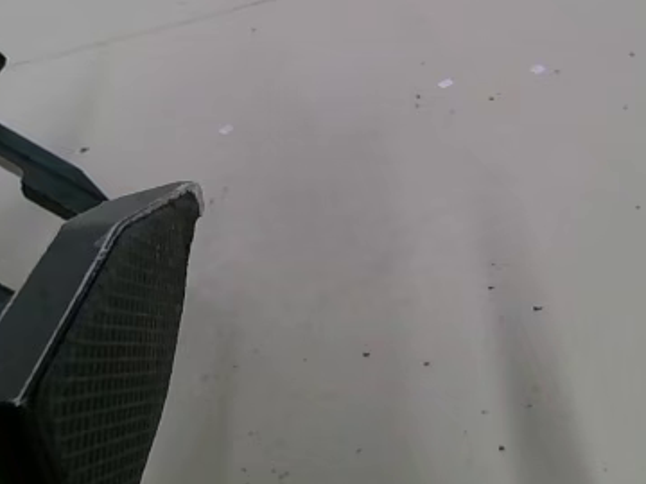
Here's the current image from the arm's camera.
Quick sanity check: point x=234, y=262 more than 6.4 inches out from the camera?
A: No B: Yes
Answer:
B
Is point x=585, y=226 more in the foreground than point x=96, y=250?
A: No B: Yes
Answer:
A
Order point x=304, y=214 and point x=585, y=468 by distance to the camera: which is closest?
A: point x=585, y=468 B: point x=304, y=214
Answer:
A
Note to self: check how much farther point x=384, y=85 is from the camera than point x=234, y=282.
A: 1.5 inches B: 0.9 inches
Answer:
A
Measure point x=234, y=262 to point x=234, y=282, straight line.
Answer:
0.3 inches
